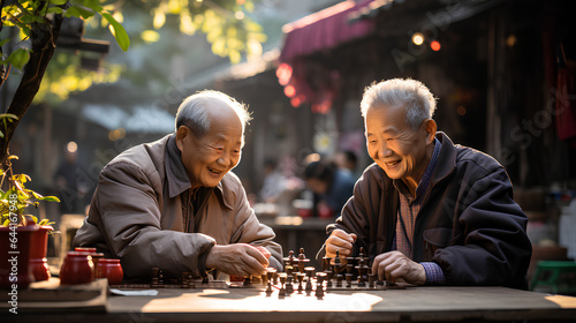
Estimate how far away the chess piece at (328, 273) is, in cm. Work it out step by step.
Edges: (326, 257), (331, 287)
True size ≈ 16.9 cm
Size in pixels = √((331 − 326)² + (287 − 257)²) = 30 px
Focal length ≈ 570 px
Depth = focal length × true size ÷ size in pixels = 570 × 16.9 ÷ 30 = 321.1 cm
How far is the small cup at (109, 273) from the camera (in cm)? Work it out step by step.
Edges: (97, 271), (123, 271)
True size ≈ 12.3 cm
Size in pixels = 123 − 97 = 26 px
Depth = focal length × true size ÷ size in pixels = 570 × 12.3 ÷ 26 = 269.7 cm
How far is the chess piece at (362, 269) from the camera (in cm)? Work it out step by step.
Edges: (362, 251), (362, 287)
True size ≈ 18.0 cm
Size in pixels = 287 − 251 = 36 px
Depth = focal length × true size ÷ size in pixels = 570 × 18.0 ÷ 36 = 285.0 cm
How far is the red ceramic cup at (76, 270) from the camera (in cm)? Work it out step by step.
Edges: (60, 269), (94, 269)
True size ≈ 13.3 cm
Size in pixels = 94 − 60 = 34 px
Depth = focal length × true size ÷ size in pixels = 570 × 13.3 ÷ 34 = 223.0 cm
